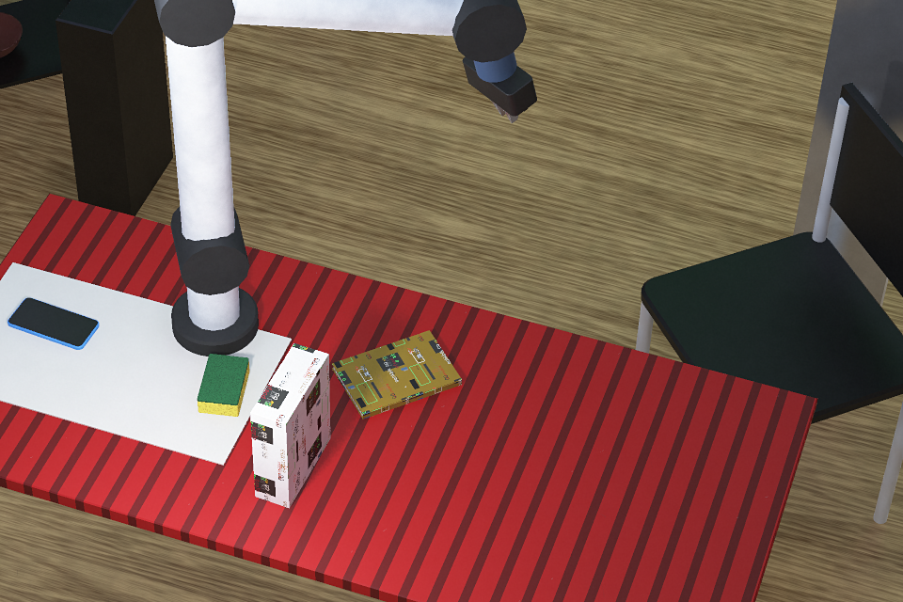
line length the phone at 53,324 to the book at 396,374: 0.58 meters.
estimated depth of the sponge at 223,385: 3.64 meters.
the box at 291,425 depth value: 3.40 meters.
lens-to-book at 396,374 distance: 3.70 meters.
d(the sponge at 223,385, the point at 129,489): 0.24 meters.
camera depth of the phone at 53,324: 3.76 meters.
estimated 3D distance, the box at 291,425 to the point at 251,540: 0.21 meters.
